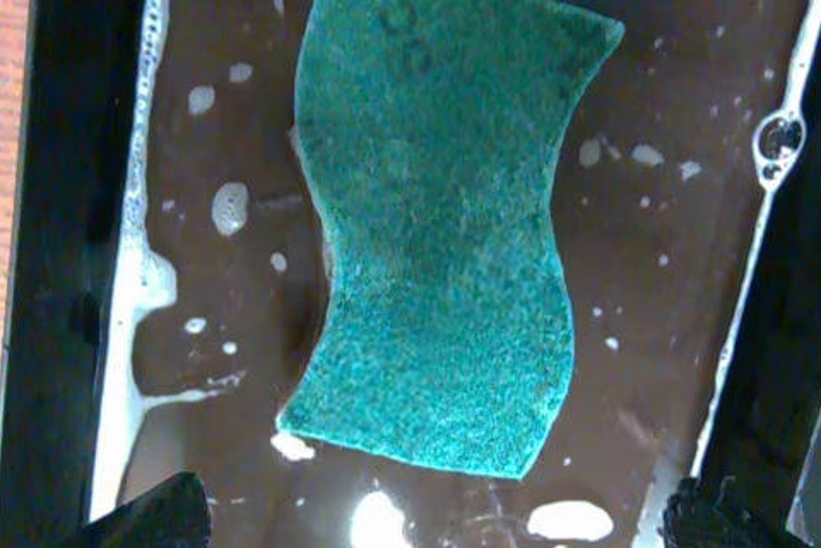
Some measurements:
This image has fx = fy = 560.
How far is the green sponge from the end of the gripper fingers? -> About 10.6 centimetres
